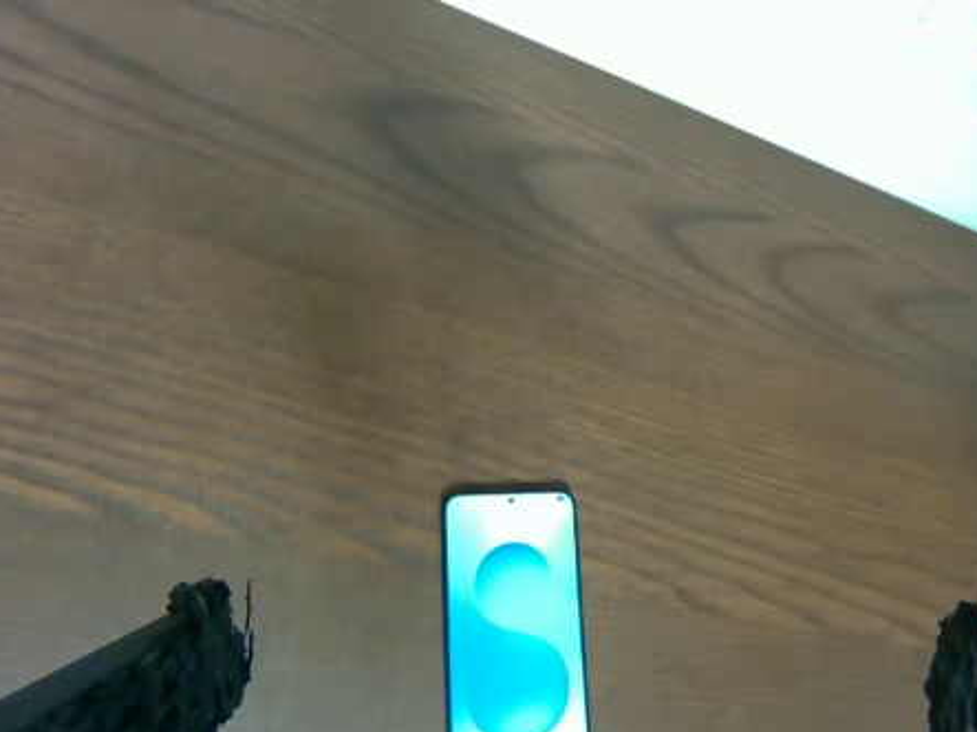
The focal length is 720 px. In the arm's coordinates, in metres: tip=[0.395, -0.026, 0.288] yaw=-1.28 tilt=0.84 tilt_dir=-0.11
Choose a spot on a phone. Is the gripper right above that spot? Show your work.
Phone: pixel (517, 642)
Going straight down, the gripper lands at: (343, 625)
Gap right in the picture ≈ 0.086 m
Gap up in the picture ≈ -0.008 m
Picture right, in the arm's axes = (cos(yaw), sin(yaw)) = (cos(-1.28), sin(-1.28)) = (0.287, -0.958)
Picture up, in the arm's axes = (-sin(yaw), cos(yaw)) = (0.958, 0.287)
Move = gap right × picture right + gap up × picture up = 0.086 × (0.287, -0.958) + (-0.008) × (0.958, 0.287) = (0.017, -0.085) m
New position = tip + move = (0.395, -0.026) + (0.017, -0.085) = (0.412, -0.111) m
Length of the move = √(0.017² + (-0.085)²) = 0.087 m
Lined up (within 0.02 m)? 0.087 ≥ 0.02, so no
